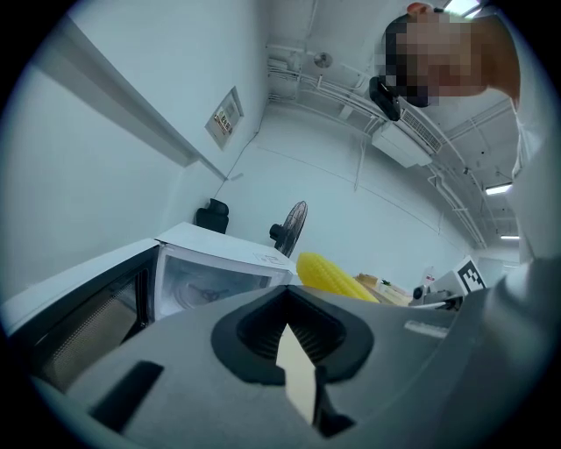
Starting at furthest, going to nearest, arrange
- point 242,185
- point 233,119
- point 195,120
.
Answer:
1. point 242,185
2. point 233,119
3. point 195,120

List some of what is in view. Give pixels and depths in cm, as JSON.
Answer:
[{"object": "microwave", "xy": [211, 271], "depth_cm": 52.2}, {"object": "corn", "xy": [329, 273], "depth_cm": 12.5}]

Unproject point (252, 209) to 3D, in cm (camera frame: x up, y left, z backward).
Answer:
(17.8, 42.7, -177.3)

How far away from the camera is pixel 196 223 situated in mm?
1286

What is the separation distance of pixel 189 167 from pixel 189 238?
1.073 meters

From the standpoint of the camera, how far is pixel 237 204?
5.766ft

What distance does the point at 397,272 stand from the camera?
76.29 inches

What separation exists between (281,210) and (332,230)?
78.6cm

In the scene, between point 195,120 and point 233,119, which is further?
point 233,119

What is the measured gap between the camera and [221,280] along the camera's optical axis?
1.705 ft

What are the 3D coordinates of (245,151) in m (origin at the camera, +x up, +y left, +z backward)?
(1.036, 0.546, -1.759)

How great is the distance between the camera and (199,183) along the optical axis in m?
1.189

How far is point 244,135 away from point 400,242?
308.2 centimetres

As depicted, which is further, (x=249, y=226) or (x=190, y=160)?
(x=249, y=226)

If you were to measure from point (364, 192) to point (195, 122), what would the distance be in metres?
2.271

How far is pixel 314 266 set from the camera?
13.3cm

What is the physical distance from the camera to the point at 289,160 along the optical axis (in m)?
1.812

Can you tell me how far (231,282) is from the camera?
52.8cm
